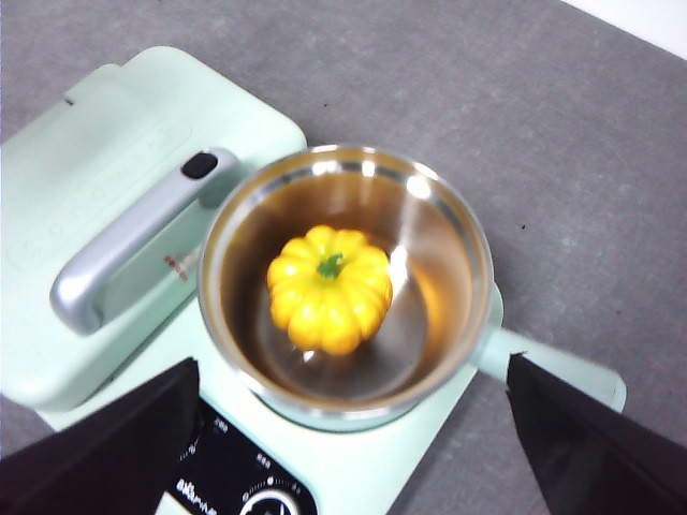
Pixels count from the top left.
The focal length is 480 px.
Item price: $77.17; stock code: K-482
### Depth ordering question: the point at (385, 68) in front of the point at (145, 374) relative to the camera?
No

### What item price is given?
$77.17

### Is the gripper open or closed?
It is open.

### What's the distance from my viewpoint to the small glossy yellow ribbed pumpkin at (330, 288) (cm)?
28.9 cm

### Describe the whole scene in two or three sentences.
A mint-green kitchen appliance with a control panel and a large handle sits on a dark grey surface. On it is a metal pot with a handle, holding a small yellow ribbed pumpkin. Two dark, blurry gripper fingers reach in from the lower left and lower right.

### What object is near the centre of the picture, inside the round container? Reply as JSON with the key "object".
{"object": "small yellow pumpkin"}

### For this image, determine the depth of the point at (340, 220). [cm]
32.0 cm

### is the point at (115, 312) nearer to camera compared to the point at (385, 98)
Yes

